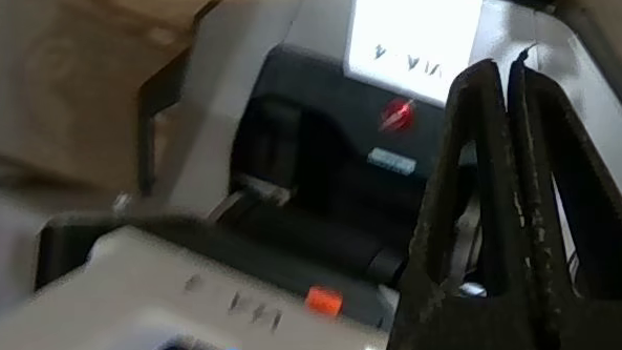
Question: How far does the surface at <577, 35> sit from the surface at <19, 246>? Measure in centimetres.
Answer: 41.0 cm

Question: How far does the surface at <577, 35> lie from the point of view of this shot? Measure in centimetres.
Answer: 48.3 cm

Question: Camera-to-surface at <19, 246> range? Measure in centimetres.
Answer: 47.3 cm

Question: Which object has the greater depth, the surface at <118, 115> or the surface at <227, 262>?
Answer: the surface at <118, 115>

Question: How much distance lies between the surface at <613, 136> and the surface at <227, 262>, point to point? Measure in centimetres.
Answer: 30.5 cm

